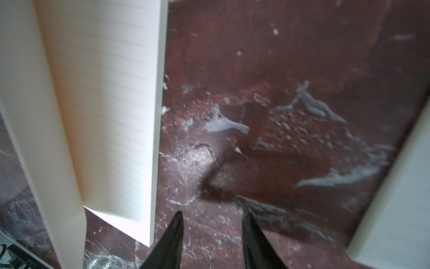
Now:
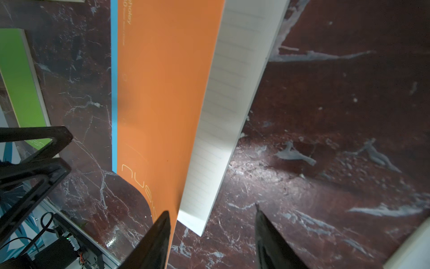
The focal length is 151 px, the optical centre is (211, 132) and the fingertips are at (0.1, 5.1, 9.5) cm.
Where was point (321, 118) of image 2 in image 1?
[242, 67]
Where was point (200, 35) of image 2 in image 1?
out of view
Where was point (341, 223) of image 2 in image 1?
[292, 204]
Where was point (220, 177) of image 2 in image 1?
[150, 169]
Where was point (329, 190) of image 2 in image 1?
[270, 163]
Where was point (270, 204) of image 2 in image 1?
[212, 193]
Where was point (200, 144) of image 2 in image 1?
[117, 129]
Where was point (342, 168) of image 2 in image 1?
[278, 131]
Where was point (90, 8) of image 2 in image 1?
out of view
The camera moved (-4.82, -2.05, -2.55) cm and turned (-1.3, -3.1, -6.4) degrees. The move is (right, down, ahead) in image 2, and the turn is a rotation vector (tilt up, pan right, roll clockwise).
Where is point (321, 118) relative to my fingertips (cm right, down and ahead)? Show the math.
Same point in image 1: (242, 67)
Lens distortion: small
Without the rotation = (242, 67) rotated by (1.3, 3.1, 6.4) degrees = (258, 66)
Disparity in x = 258 - 321 = -63 px
Pixels from centre = 258 - 211 = 47 px
Depth = (focal length * move right - pixels from centre * move ahead) / disparity = (151 * (-4.82) - 47 * (-2.55)) / (-63) = (-727.82 - (-119.85)) / (-63) = -607.97 / (-63) = 9.7 cm
Right of the camera = (x - centre x) * depth / focal length = (321 - 211) * 9.7 / 151 = 7.1 cm
Down from the camera = (y - centre y) * depth / focal length = (118 - 132) * 9.7 / 151 = -0.9 cm
From the fingertips = (right, down, depth) - fingertips = (7.1, -0.9, 9.7) - (0.1, 5.1, 9.5) = (7.0, -6.0, 0.2) cm
Between the fingers? no
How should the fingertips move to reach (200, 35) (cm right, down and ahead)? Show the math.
Same point in image 1: out of view, so can't triangulate
Depth by eye ~ 11.6 cm
Right of the camera ~ -0.8 cm
Down from the camera ~ -6.9 cm
From the fingertips = (right, down, depth) - fingertips = (-0.8, -6.9, 11.6) - (0.1, 5.1, 9.5) = (-0.9, -12.0, 2.1) cm
Between the fingers? no
